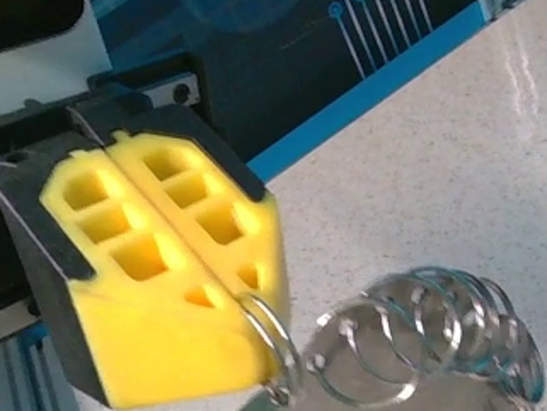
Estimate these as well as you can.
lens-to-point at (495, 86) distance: 0.702 m.
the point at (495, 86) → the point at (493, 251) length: 0.246 m.
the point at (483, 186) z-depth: 0.589 m.
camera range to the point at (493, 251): 0.523 m.
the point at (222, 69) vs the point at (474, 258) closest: The point at (474, 258).
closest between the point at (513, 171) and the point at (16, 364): The point at (513, 171).
